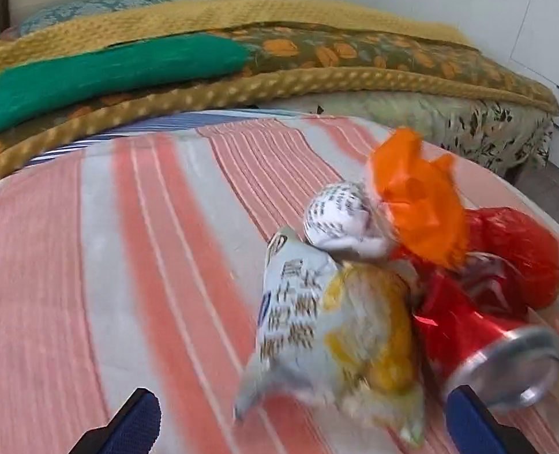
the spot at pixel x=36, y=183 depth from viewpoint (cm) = 24.4
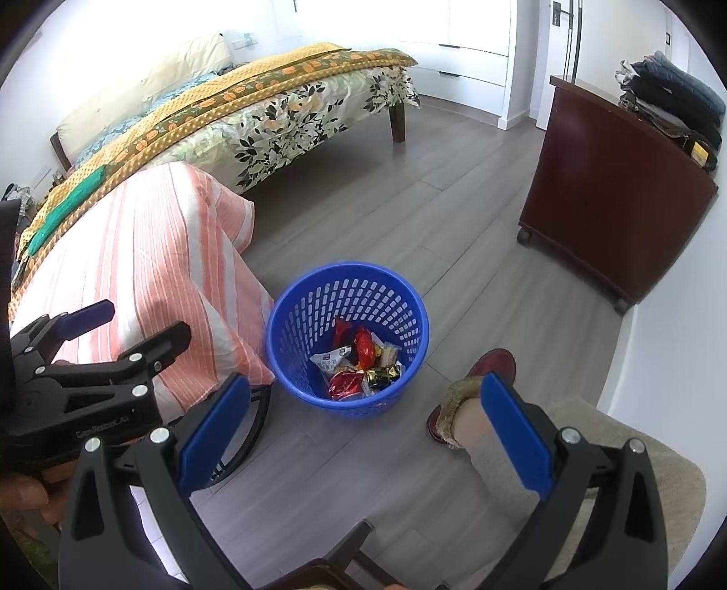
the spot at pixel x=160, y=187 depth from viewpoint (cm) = 36.2
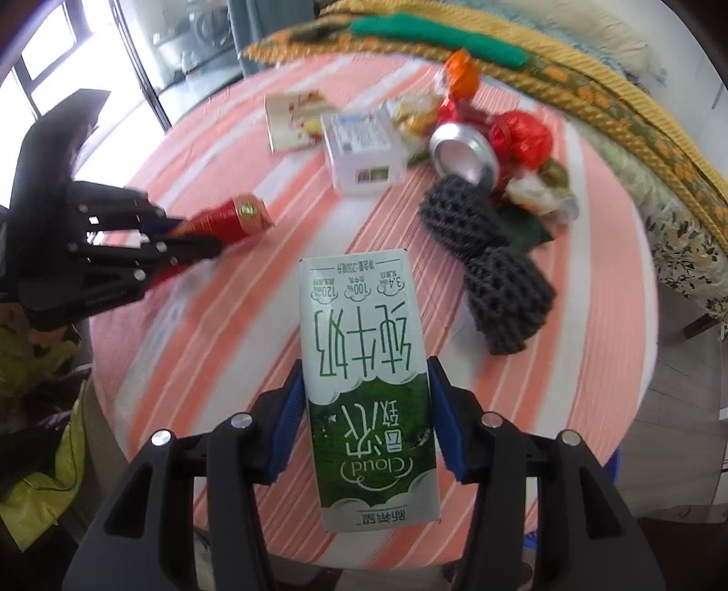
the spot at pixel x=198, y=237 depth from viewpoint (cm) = 16.2
